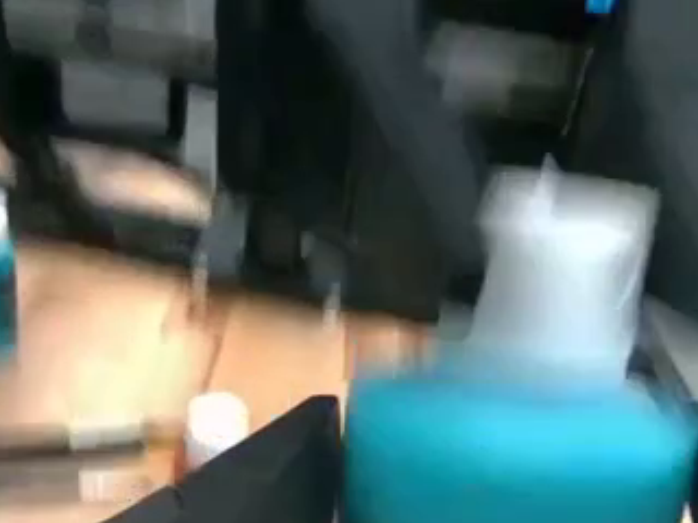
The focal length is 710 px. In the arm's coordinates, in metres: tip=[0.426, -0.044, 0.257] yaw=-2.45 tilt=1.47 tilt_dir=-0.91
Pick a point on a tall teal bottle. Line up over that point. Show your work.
Tall teal bottle: at (518, 458)
Going straight down, the gripper lands at: (525, 476)
Gap right in the picture ~ -0.009 m
Gap up in the picture ~ -0.024 m, after correcting for the viewing angle (in raw pixels, the point is above the landing spot)
Picture right, in the arm's axes = (cos(yaw), sin(yaw)) = (cos(-2.45), sin(-2.45)) = (-0.770, -0.638)
Picture up, in the arm's axes = (-sin(yaw), cos(yaw)) = (0.638, -0.770)
Move = gap right * picture right + gap up * picture up = -0.009 * (-0.770, -0.638) + (-0.024) * (0.638, -0.770) = (-0.008, 0.024) m
Target = tip + move = (0.426, -0.044) + (-0.008, 0.024) = (0.418, -0.020) m
Distance to move = sqrt((-0.008)**2 + 0.024**2) = 0.025 m
Lined up before moving (within 0.02 m)? 0.025 >= 0.02, so no
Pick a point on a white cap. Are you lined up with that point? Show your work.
White cap: at (566, 223)
Going straight down, the gripper lands at: (525, 476)
Gap right in the picture ~ -0.010 m, after correcting for the viewing angle (in raw pixels, the point is right of the landing spot)
Gap up in the picture ~ -0.005 m, after correcting for the viewing angle (in raw pixels, the point is above the landing spot)
Picture right, in the arm's axes = (cos(yaw), sin(yaw)) = (cos(-2.45), sin(-2.45)) = (-0.770, -0.638)
Picture up, in the arm's axes = (-sin(yaw), cos(yaw)) = (0.638, -0.770)
Move = gap right * picture right + gap up * picture up = -0.010 * (-0.770, -0.638) + (-0.005) * (0.638, -0.770) = (0.005, 0.010) m
Target = tip + move = (0.426, -0.044) + (0.005, 0.010) = (0.431, -0.034) m
Distance to move = sqrt(0.005**2 + 0.010**2) = 0.011 m
Lined up (within 0.02 m)? 0.011 < 0.02, so yes
